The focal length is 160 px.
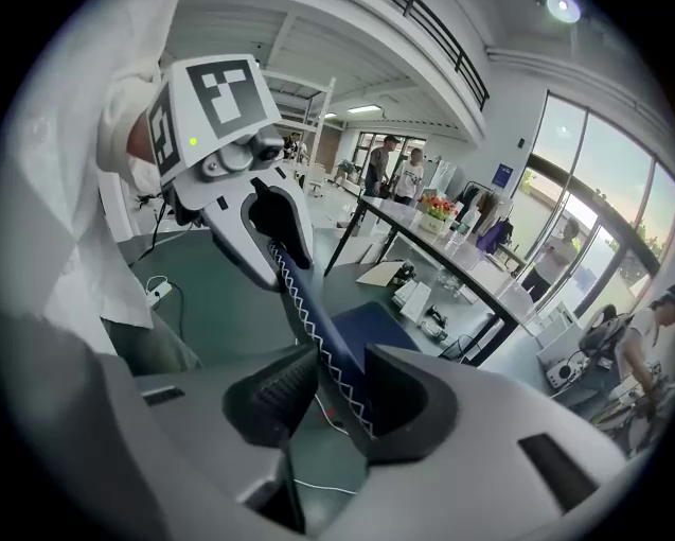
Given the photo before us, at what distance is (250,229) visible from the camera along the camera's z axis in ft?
0.40

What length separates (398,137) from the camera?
4.04 meters

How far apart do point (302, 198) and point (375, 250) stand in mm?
1556

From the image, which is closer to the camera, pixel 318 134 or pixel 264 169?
pixel 264 169

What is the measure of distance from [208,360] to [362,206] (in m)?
1.33

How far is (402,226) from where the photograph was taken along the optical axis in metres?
0.73

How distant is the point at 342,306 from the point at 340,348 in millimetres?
1140

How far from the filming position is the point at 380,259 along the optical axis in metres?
1.76

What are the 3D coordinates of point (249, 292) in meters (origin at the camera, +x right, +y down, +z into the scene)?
(-0.650, 0.163, 1.095)

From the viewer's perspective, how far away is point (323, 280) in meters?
1.39

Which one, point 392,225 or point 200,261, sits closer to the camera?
point 392,225

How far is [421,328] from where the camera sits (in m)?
1.23

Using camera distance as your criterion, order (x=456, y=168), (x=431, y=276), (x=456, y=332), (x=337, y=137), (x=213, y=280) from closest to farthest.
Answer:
(x=213, y=280)
(x=456, y=332)
(x=431, y=276)
(x=456, y=168)
(x=337, y=137)

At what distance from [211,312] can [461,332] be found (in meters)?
2.16

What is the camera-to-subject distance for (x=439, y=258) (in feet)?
2.04

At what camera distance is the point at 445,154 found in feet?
9.55

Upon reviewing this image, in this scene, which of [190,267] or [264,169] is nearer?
[264,169]

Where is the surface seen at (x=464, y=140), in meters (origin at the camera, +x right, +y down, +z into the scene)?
(2.918, -2.958, 2.421)

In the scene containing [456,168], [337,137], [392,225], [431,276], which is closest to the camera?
[392,225]

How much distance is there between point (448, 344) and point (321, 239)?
175.8 cm

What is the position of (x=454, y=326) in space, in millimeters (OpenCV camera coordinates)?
(1171, 569, 1361)

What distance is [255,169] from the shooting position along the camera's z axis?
121mm

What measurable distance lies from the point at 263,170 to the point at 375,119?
653.8 centimetres
